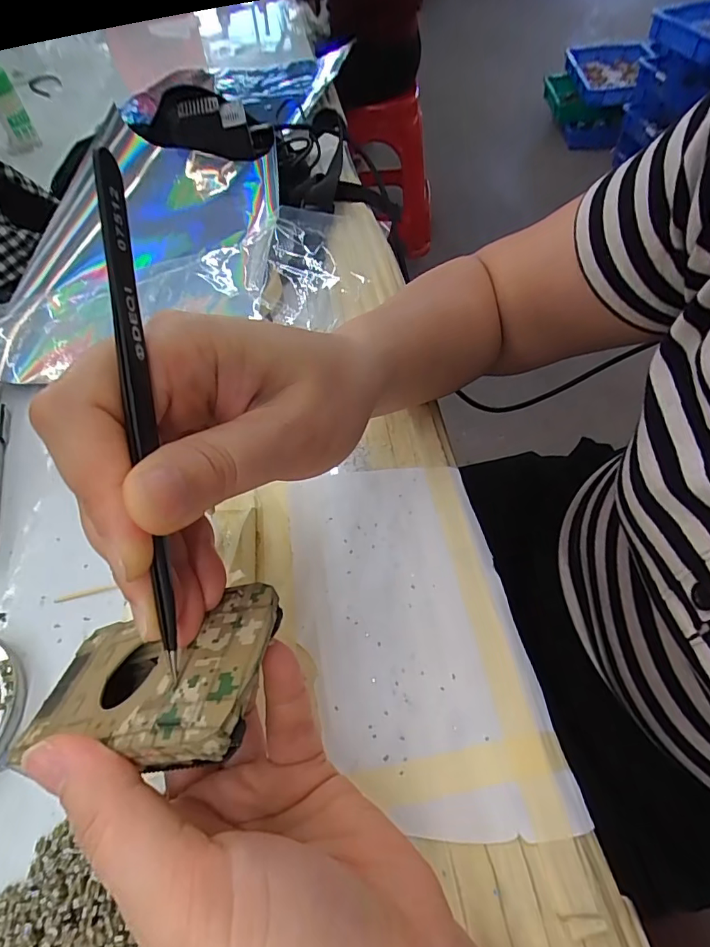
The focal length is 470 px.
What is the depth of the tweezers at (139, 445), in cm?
12.1
